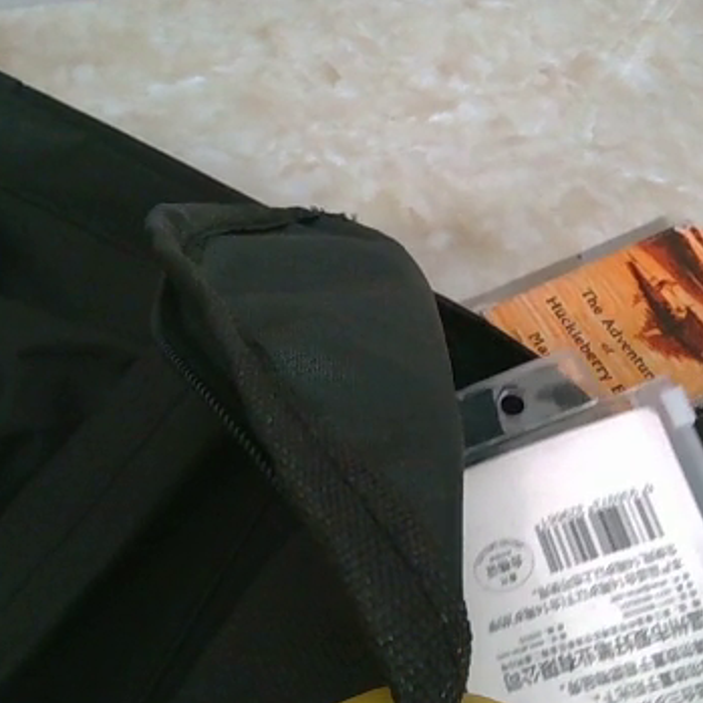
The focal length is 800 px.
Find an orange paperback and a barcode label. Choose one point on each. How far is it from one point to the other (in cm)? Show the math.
Orange paperback: pixel (659, 307), depth ≈ 47.1 cm
Barcode label: pixel (619, 524), depth ≈ 21.0 cm
Difference in the image plane ≈ 13.6 cm
Depth difference = 47.1 - 21.0 = 26.1 cm
Distance = √(difference in the image plane² + depth difference²) = √(13.6² + 26.1²) = 29.4 cm
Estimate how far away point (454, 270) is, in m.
0.467
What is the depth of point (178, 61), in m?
0.464
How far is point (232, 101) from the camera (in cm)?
46.5
